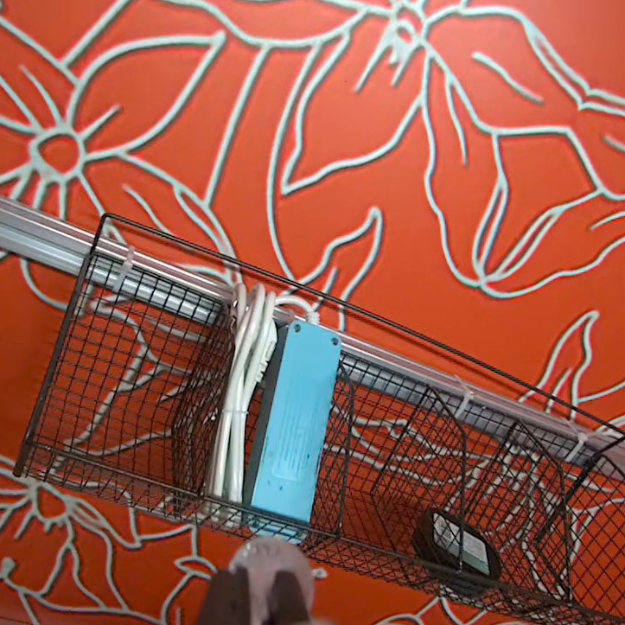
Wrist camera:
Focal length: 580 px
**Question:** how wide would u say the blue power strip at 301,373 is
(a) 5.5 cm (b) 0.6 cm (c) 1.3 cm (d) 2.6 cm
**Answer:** (a)

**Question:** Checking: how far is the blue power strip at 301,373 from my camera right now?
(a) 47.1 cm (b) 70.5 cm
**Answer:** (a)

